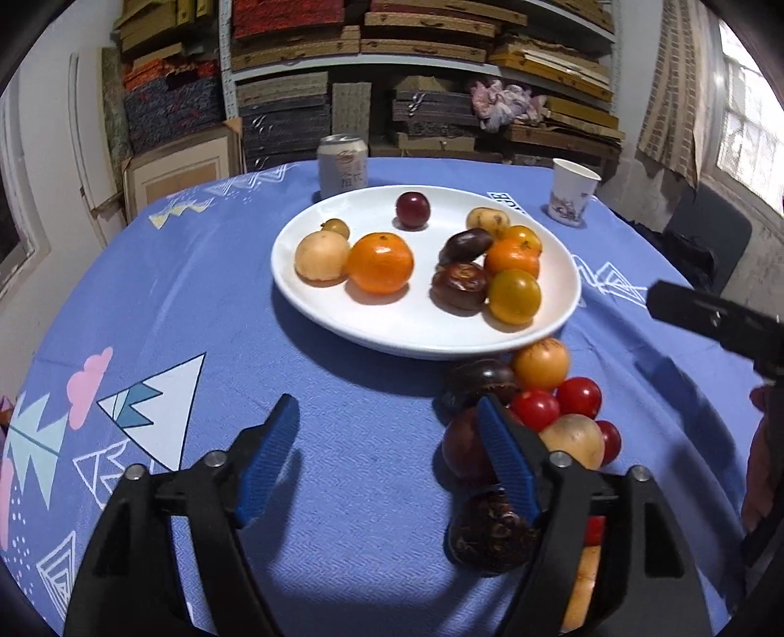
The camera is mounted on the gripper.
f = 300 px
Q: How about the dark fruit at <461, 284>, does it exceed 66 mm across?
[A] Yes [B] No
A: B
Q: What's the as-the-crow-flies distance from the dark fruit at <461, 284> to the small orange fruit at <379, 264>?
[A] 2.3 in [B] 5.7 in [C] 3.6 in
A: A
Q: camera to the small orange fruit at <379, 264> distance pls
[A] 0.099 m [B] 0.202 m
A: B
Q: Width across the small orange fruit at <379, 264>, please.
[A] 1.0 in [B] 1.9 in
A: B
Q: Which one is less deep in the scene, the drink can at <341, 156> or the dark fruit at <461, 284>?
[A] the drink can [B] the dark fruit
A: B
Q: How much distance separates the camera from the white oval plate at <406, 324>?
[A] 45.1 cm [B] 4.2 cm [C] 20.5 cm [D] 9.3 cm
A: C
